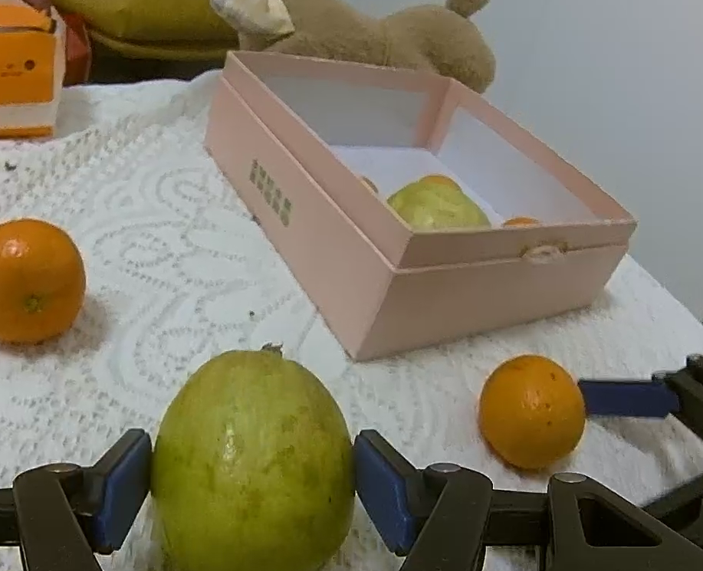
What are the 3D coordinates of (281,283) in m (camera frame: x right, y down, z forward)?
(-0.033, -0.001, 0.274)

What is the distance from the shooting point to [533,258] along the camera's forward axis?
10.62 inches

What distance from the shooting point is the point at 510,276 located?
27.2cm

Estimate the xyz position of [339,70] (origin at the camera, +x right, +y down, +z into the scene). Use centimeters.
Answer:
(-0.5, -14.8, 37.7)

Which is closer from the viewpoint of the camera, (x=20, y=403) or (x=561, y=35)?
(x=20, y=403)

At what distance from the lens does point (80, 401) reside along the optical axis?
18.5 centimetres

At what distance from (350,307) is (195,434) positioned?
13.0 centimetres

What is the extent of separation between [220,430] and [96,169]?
0.238 metres

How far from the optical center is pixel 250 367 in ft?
0.445

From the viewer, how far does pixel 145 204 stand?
11.48 inches

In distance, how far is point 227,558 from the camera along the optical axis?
0.114 metres

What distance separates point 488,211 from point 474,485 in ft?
1.110

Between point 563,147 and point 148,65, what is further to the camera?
point 148,65

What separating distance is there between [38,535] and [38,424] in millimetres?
119

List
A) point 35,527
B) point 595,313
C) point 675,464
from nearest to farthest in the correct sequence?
point 35,527, point 675,464, point 595,313

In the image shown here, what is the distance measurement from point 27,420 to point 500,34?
783mm

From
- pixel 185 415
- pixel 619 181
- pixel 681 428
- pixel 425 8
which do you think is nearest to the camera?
pixel 185 415

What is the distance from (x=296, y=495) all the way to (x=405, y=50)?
402 mm

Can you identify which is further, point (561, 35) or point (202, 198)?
point (561, 35)

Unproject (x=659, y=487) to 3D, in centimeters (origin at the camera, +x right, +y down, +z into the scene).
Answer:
(16.0, 9.7, 24.6)

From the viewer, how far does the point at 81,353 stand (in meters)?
0.201

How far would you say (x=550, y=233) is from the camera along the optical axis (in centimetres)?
27.1

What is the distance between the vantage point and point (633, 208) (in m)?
0.653
